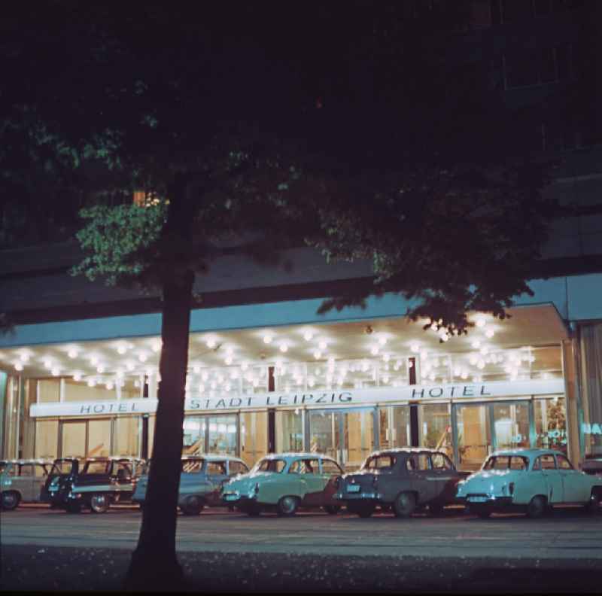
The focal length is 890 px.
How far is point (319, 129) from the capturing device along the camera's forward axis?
1036cm

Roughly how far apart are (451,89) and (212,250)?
359cm

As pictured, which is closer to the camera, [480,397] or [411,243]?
[411,243]

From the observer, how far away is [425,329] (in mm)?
12148

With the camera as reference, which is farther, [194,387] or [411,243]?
[194,387]

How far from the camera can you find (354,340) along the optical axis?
95.2ft

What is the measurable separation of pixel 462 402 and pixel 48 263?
18227 mm

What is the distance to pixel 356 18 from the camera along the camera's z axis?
10.5 meters

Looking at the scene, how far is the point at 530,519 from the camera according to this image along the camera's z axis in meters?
19.9

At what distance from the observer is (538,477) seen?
67.1 ft

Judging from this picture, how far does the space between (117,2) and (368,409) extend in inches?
937

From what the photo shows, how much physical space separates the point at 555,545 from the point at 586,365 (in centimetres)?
1379

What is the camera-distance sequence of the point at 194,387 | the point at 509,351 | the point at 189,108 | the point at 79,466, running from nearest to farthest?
the point at 189,108 → the point at 79,466 → the point at 509,351 → the point at 194,387

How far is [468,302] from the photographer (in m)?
12.3

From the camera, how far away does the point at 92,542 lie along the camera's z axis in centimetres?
1505

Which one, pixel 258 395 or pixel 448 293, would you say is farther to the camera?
pixel 258 395

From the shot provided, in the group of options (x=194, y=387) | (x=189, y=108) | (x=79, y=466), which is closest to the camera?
(x=189, y=108)

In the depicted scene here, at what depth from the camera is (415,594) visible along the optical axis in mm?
9086

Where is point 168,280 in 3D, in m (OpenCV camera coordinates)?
(-1.49, -0.20, 10.00)

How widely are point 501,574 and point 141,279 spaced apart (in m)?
5.48

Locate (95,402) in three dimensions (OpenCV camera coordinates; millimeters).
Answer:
(-8121, 4112, 35062)

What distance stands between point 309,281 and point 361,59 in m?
21.3

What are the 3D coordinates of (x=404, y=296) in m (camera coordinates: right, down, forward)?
(1.41, -0.03, 12.10)
